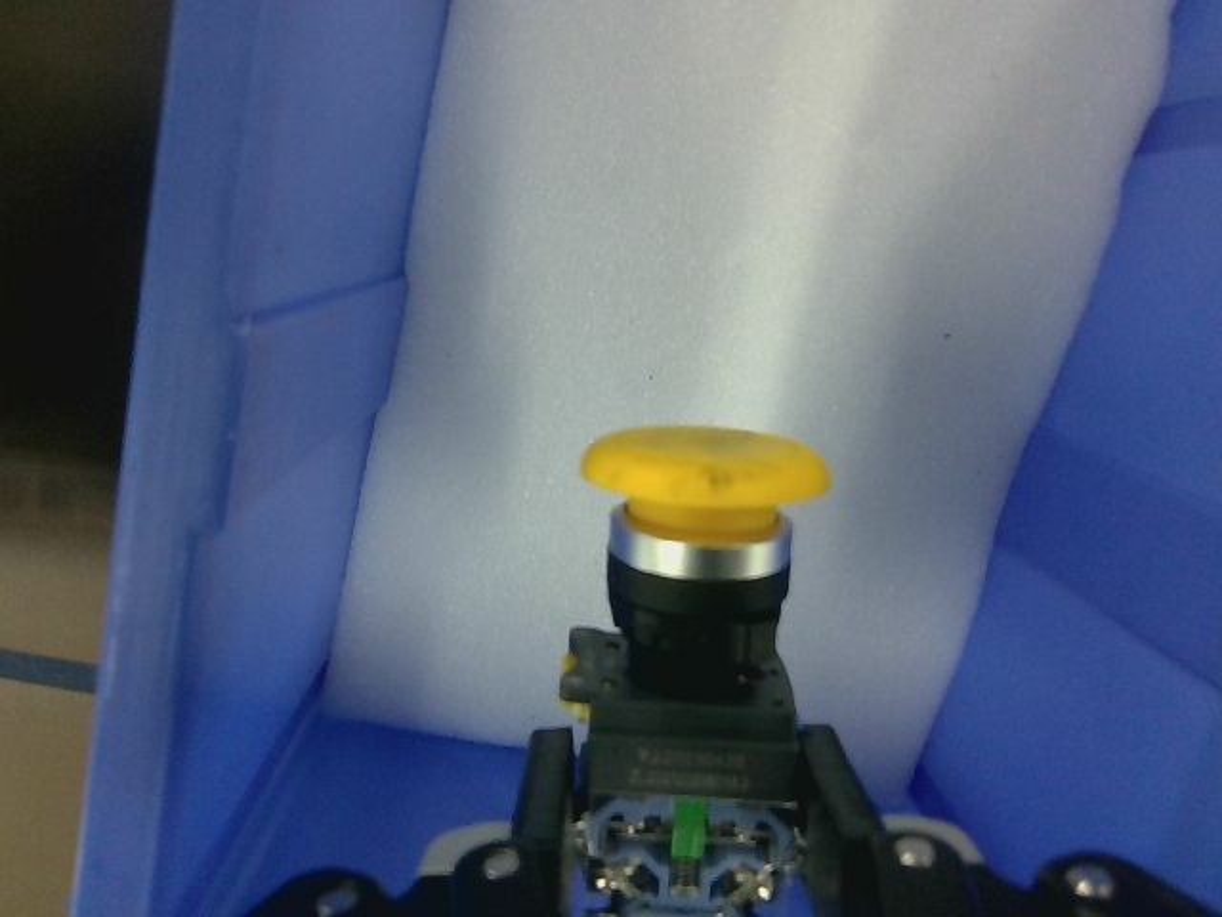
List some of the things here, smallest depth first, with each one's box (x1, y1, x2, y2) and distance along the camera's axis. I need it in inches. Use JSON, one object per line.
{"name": "blue plastic bin", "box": [74, 0, 1222, 917], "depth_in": 8.2}
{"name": "white foam sheet", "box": [328, 0, 1170, 800], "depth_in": 9.0}

